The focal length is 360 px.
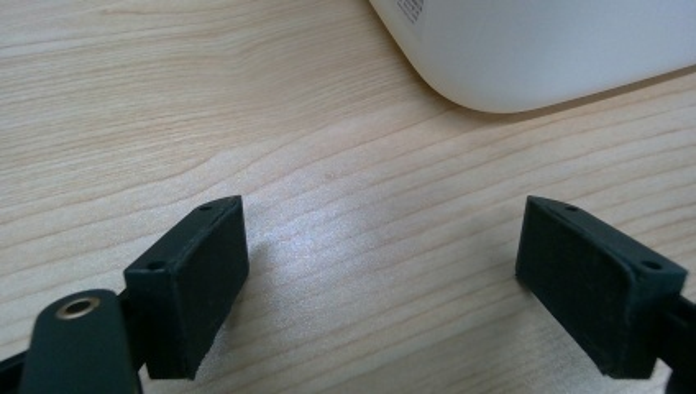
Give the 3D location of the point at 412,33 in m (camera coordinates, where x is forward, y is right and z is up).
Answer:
(0.127, 0.023, 0.059)

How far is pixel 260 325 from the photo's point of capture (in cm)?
10.0

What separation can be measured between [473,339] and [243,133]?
10.1 cm

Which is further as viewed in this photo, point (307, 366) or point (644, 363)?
point (307, 366)

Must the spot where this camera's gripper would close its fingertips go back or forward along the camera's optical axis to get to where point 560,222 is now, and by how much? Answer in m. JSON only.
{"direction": "back", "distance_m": 0.041}

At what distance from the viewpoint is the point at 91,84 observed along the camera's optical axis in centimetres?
14.0

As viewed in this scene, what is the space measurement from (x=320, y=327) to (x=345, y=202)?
39 mm

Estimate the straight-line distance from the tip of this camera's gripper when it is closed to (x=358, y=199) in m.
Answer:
0.01

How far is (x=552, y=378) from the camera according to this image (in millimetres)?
93

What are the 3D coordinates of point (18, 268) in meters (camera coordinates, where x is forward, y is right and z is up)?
(0.107, -0.099, -0.021)

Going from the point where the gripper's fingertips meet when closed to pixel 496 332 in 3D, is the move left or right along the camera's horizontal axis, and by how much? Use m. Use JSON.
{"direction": "right", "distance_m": 0.032}

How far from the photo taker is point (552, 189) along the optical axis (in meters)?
0.12

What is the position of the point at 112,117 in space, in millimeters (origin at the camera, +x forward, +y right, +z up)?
(133, -89, 30)

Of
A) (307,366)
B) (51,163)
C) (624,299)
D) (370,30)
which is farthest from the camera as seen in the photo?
(370,30)

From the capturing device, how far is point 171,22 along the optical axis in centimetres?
15.7

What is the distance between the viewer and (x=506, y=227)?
0.11 meters

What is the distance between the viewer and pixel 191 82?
0.14 meters

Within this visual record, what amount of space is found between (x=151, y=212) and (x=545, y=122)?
141mm

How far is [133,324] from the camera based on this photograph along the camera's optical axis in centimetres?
6.0

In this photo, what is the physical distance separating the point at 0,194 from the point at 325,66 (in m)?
0.12

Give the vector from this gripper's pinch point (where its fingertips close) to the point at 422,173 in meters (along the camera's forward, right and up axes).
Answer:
(0.008, 0.016, 0.016)

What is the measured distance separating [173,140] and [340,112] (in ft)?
0.20

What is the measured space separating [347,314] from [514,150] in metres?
0.08

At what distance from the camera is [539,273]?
0.266 feet

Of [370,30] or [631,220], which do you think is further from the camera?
[370,30]

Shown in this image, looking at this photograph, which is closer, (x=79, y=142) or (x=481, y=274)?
(x=481, y=274)

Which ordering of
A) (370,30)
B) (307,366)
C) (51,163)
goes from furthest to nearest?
1. (370,30)
2. (51,163)
3. (307,366)
